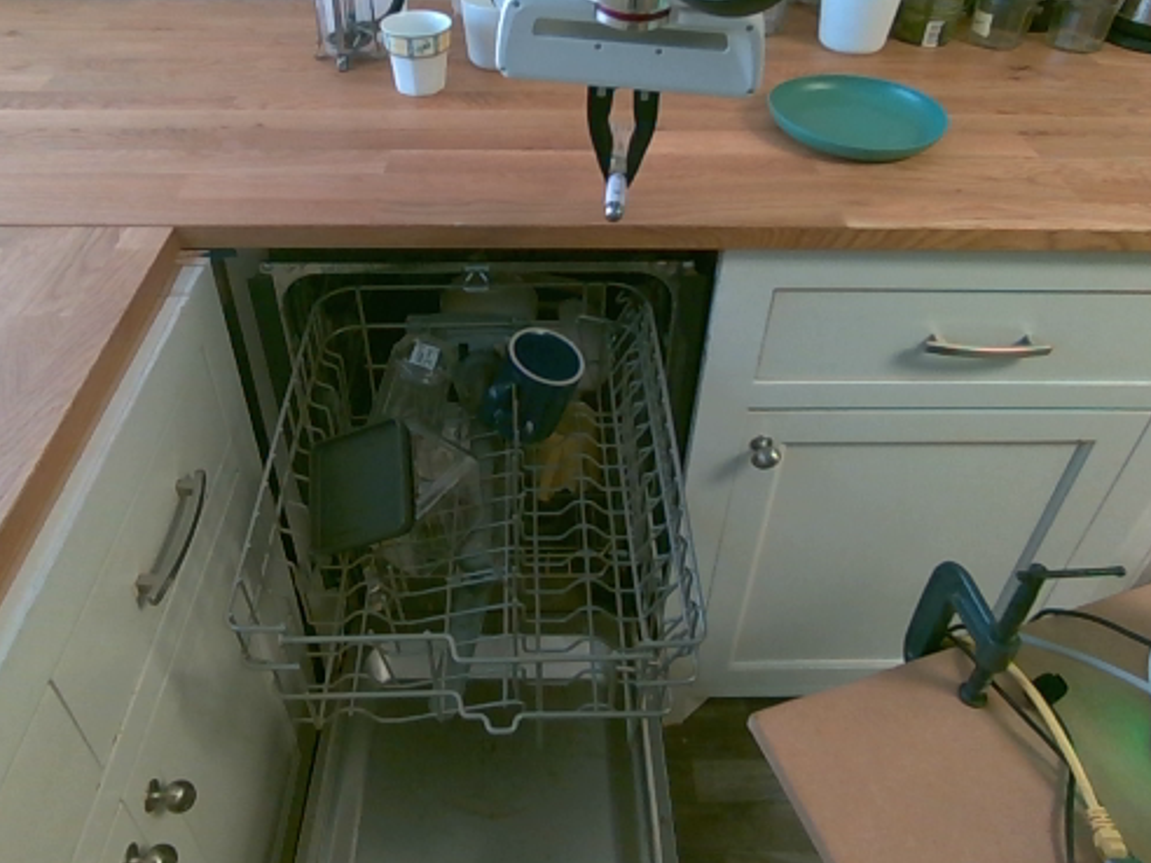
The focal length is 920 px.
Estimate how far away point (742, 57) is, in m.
0.664
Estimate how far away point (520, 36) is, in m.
0.685
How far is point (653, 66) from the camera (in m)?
0.683
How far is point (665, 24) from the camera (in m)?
0.658
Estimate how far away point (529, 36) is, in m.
0.684
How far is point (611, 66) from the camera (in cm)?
68.9
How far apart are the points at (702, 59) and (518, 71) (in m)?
0.139
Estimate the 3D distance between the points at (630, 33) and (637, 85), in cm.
4.2
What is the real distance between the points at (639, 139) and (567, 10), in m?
0.126
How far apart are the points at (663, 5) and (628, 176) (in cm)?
17.2
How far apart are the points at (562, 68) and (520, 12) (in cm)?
5.4
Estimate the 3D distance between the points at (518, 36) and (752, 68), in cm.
17.2
